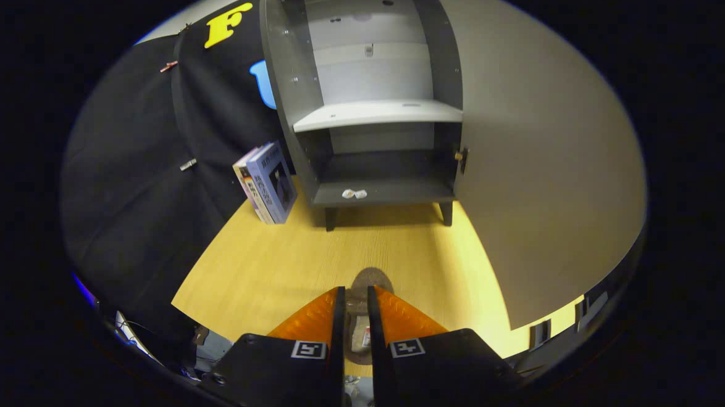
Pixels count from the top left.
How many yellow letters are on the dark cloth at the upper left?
Just one
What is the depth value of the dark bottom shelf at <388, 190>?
474 mm
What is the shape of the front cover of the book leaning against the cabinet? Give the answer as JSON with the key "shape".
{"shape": "rectangular"}
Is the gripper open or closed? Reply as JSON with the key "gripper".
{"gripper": "open"}
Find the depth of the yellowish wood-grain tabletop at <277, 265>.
465 mm
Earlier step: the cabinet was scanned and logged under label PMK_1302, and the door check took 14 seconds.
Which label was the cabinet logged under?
The cabinet was logged under the label PMK_1302.
